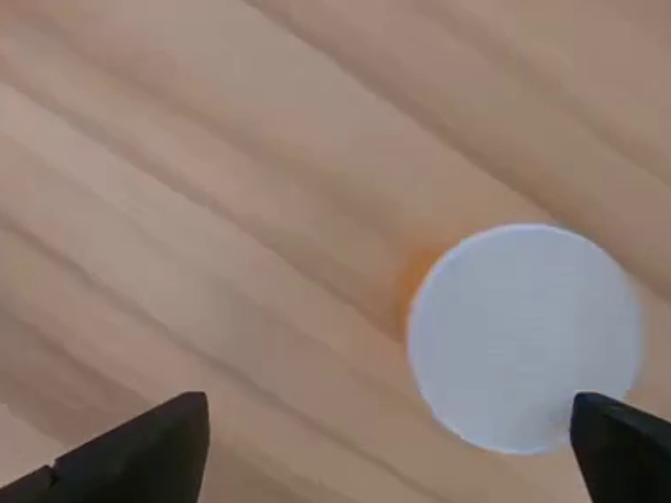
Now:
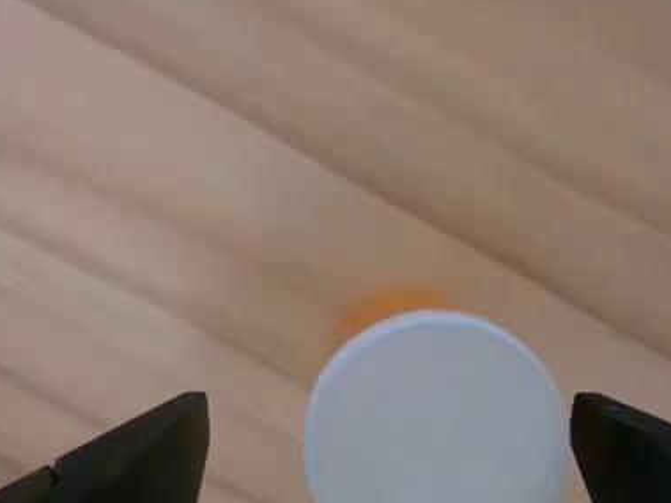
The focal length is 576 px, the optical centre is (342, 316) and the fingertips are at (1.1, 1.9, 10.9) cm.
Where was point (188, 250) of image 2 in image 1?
[270, 178]
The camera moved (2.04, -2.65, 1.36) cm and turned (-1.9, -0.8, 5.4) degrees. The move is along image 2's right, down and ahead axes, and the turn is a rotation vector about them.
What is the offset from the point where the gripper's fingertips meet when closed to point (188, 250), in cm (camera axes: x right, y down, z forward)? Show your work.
Match in image 1: (270, 178)
Lens distortion: small
Corrected for the turn = (270, 178) rotated by (1.9, 0.8, -5.4) degrees = (264, 165)
Parallax in y = 165 - 250 = -85 px
Pixels from centre = 165 - 316 = -151 px
Depth = (focal length · move down - pixels from centre · move ahead) / parallax = (576 · (-2.65) - (-151) · 1.36) / (-85) = (-1526.4 - (-205.36)) / (-85) = -1321.04 / (-85) = 15.5 cm
Right of the camera = (x - centre x) · depth / focal length = (188 - 342) · 15.5 / 576 = -4.1 cm
Down from the camera = (y - centre y) · depth / focal length = (250 - 316) · 15.5 / 576 = -1.8 cm
From the fingertips = (right, down, depth) - fingertips = (-4.1, -1.8, 15.5) - (1.1, 1.9, 10.9) = (-5.2, -3.7, 4.6) cm
Is that point where the fingertips would close? no
